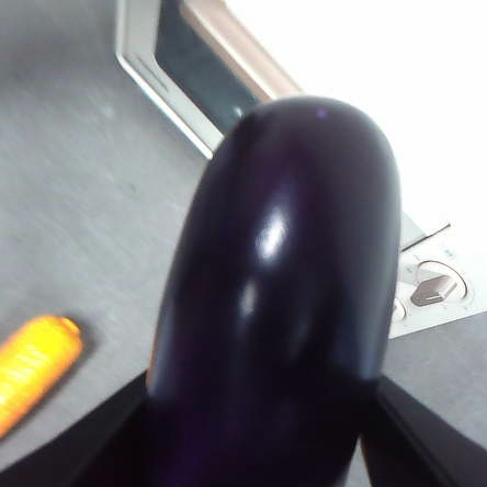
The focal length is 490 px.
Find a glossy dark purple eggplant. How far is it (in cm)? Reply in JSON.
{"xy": [273, 324], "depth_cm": 7.6}
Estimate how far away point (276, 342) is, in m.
0.077
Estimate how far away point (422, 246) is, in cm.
33.4
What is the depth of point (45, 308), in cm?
41.2
